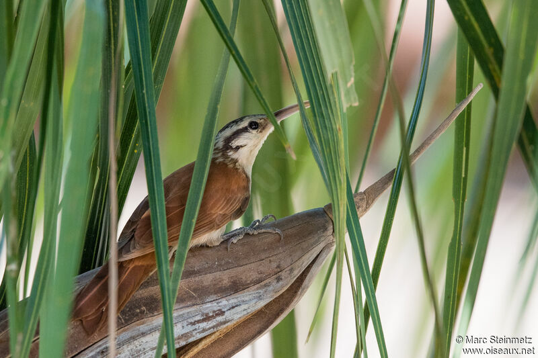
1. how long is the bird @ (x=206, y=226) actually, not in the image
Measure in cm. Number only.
20.0
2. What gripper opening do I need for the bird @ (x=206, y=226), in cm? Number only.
5.9
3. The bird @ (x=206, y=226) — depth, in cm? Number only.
45.7
